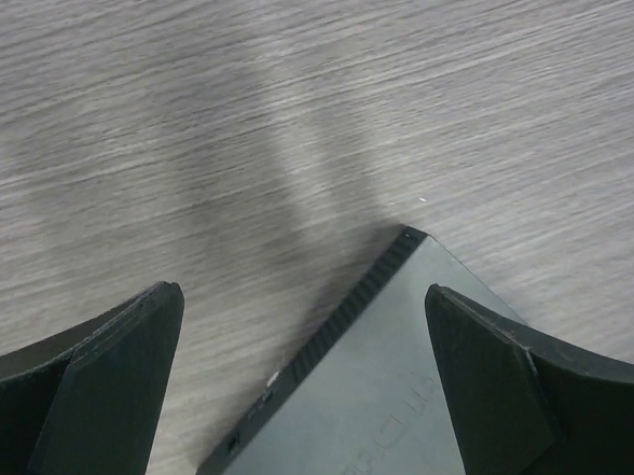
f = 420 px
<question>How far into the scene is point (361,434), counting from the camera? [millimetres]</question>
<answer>Around 186 millimetres.</answer>
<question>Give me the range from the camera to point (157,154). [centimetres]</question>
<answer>Around 17.9 centimetres.</answer>
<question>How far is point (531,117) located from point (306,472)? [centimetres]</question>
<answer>Around 19.4 centimetres.</answer>
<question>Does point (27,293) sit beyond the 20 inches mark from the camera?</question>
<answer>Nope.</answer>
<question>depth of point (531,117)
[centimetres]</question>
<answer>Around 20.3 centimetres.</answer>
